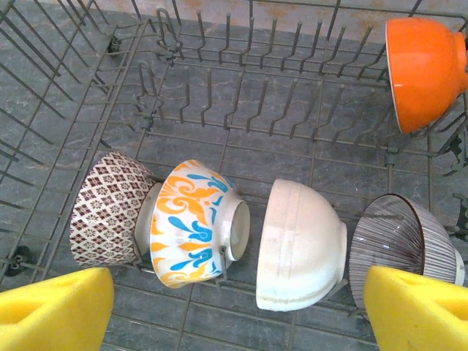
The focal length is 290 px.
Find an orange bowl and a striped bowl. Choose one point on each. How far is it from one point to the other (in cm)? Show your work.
Orange bowl: pixel (426, 55), depth ~ 24.9 cm
Striped bowl: pixel (398, 235), depth ~ 27.4 cm
Offset across the image ~ 16.5 cm
Depth offset = 27.4 - 24.9 = 2.5 cm
Total distance = sqrt(offset across the image**2 + depth offset**2) = sqrt(16.5**2 + 2.5**2) = 16.7 cm
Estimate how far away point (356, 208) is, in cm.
35.3
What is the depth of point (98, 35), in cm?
49.3
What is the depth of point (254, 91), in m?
0.429
